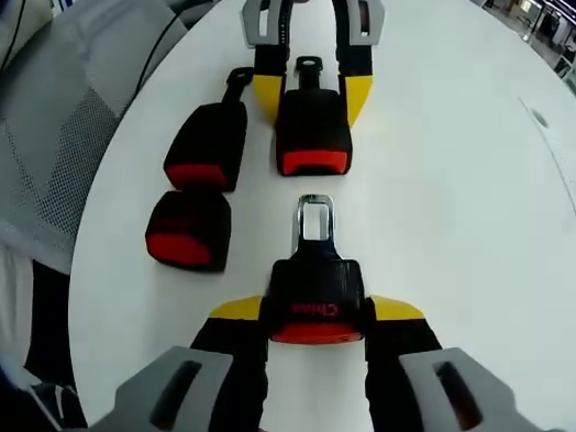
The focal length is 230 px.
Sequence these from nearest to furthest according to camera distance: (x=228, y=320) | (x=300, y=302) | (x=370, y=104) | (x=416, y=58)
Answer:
(x=228, y=320) < (x=300, y=302) < (x=370, y=104) < (x=416, y=58)

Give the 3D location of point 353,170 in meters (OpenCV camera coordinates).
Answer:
(0.049, -0.034, 0.167)

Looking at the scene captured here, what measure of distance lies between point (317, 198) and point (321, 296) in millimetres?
67

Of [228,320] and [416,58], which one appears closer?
[228,320]

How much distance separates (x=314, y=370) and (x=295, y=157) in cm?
13.3

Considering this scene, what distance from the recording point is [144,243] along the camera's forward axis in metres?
0.154

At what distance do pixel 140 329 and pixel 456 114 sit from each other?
35.9 cm

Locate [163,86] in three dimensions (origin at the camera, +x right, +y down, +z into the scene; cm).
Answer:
(-16.7, -16.4, 23.7)

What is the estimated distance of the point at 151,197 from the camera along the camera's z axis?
16.9cm

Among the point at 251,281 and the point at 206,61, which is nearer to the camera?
the point at 251,281

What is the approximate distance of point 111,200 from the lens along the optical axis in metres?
0.171

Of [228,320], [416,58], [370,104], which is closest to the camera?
[228,320]

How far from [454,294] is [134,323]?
227 mm

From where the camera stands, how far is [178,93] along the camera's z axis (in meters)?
0.225

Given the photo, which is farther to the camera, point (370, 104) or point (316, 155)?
point (370, 104)

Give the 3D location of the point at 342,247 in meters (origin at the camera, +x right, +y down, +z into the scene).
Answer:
(0.034, 0.021, 0.145)

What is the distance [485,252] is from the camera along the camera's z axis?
133 millimetres

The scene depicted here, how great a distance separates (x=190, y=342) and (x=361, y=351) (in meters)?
0.106

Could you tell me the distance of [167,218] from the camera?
12.5 cm

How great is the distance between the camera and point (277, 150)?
0.152 m

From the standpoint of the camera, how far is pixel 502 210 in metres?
0.144

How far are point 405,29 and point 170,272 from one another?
51.7cm

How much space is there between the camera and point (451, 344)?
11.1cm
